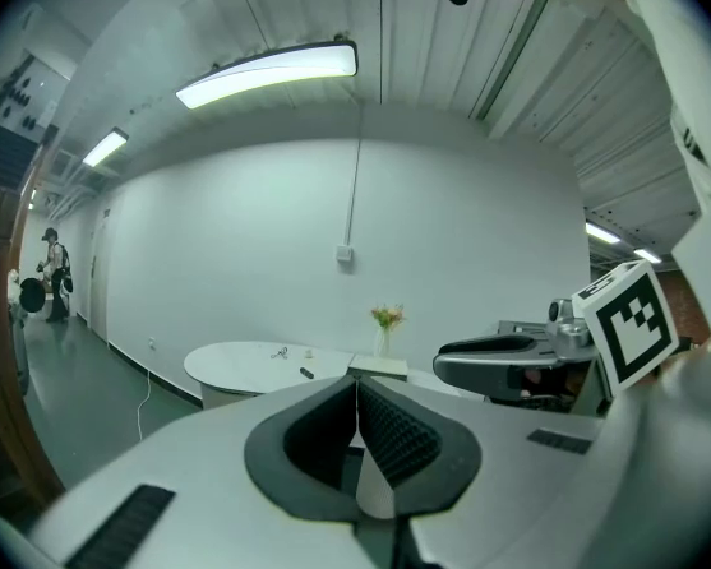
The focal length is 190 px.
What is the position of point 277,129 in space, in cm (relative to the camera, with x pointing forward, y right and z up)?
(123.3, -62.7, 125.4)

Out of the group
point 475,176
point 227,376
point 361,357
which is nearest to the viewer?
point 227,376

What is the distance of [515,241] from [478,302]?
0.496 m

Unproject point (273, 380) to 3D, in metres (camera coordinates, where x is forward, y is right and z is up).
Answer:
(0.666, -0.313, -0.373)

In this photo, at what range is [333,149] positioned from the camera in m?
1.174

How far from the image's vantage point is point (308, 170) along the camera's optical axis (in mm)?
1186

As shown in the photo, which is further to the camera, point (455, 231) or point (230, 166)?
point (230, 166)

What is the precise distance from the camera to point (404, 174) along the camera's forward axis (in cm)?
112.3

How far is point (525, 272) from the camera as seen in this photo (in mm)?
1028

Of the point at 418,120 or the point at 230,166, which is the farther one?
the point at 230,166

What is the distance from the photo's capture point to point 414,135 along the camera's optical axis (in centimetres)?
112.3

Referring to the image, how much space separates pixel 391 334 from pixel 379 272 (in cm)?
37.3

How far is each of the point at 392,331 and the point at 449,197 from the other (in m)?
0.912

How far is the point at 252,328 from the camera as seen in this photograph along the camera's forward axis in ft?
3.871

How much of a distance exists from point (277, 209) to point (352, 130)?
0.794 m

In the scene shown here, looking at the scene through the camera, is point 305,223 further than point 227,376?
Yes

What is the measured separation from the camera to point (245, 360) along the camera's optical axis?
0.785 m

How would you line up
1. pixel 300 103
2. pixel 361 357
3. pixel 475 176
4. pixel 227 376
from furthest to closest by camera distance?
1. pixel 300 103
2. pixel 475 176
3. pixel 361 357
4. pixel 227 376

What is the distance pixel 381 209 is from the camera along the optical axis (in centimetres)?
112.9

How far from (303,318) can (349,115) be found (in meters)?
1.520

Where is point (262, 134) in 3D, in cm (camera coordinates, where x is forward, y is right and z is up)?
(124.5, -76.5, 123.6)

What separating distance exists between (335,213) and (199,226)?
3.721 ft

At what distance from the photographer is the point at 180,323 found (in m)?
1.256
